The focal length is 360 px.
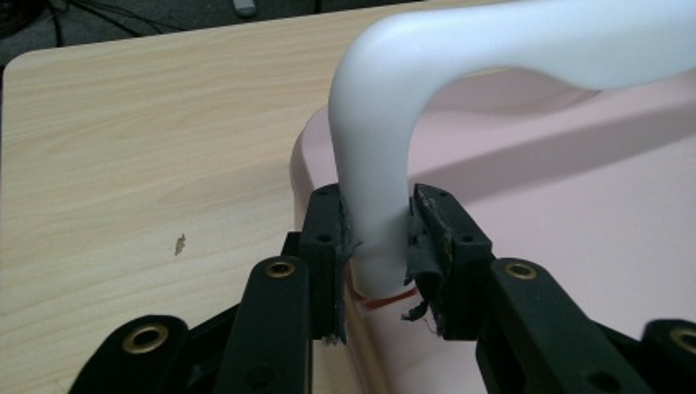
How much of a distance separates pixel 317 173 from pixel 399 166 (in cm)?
8.2

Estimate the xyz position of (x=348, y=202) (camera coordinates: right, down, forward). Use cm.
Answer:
(0.0, 0.1, 9.4)

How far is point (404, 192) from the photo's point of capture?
3.67 inches

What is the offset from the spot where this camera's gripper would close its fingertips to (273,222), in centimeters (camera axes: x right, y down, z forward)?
(-6.6, 1.2, 16.0)

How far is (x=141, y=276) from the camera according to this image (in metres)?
0.244

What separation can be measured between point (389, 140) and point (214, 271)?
8.23 inches

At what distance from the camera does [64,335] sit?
222 millimetres

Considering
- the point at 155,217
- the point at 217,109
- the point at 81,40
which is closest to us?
the point at 155,217

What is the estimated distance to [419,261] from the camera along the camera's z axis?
0.085m

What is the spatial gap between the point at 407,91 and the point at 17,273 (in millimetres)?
290

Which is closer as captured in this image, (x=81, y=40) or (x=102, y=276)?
(x=102, y=276)

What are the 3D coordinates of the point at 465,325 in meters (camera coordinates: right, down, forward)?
(0.027, 0.029, 0.081)

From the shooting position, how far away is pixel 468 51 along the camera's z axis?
0.248ft

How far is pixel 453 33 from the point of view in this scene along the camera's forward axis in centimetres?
7.4

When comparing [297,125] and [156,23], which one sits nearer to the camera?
[297,125]

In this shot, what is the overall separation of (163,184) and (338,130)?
23.9cm

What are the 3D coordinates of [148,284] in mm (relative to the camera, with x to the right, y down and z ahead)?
(-136, 60, 242)

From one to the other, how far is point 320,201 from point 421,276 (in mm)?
33

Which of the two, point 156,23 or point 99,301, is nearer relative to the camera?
point 99,301

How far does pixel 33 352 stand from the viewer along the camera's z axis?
0.710 ft

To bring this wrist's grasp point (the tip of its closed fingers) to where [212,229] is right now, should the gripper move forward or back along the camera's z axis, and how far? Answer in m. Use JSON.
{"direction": "forward", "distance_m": 0.151}

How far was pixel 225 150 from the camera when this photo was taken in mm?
296

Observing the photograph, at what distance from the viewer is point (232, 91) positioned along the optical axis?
32.5 cm

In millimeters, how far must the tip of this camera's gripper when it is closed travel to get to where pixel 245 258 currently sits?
171

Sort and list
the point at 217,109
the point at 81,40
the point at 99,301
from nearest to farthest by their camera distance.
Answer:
the point at 99,301, the point at 217,109, the point at 81,40

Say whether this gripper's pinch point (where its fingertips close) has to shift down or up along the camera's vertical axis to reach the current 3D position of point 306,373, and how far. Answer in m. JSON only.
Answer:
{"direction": "down", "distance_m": 0.017}

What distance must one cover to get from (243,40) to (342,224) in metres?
0.328
